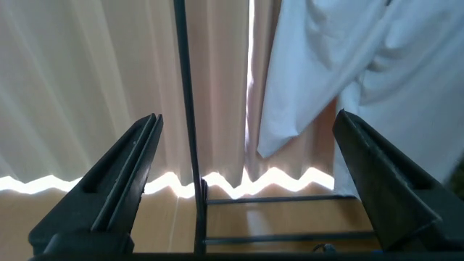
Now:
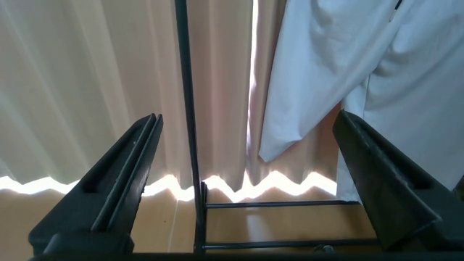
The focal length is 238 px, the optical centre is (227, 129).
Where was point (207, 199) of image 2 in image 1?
[207, 196]
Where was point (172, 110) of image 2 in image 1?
[171, 108]
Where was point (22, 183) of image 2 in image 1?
[25, 182]
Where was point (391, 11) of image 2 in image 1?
[382, 9]
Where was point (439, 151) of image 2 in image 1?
[431, 144]
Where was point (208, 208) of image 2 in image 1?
[208, 204]
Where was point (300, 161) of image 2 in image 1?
[298, 157]
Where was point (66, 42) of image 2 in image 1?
[66, 42]
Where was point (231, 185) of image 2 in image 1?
[230, 182]
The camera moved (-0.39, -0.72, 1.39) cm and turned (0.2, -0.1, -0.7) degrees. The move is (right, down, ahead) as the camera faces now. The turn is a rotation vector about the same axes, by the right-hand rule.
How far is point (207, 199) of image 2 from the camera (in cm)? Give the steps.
In image 1: (207, 196)
Lens distortion: small
With the camera's turn undone = (207, 196) rotated by (-0.2, 0.1, 0.7) degrees = (207, 197)
Disparity in y = 197 - 199 = -2 px, too small to triangulate
Depth by eye ~ 96.4 cm
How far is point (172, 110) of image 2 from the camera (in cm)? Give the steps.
In image 1: (171, 108)
Lens distortion: small
With the camera's turn undone = (171, 108) rotated by (-0.2, 0.1, 0.7) degrees = (172, 108)
Disparity in y = 108 - 110 = -2 px, too small to triangulate
Depth by eye ~ 77.3 cm
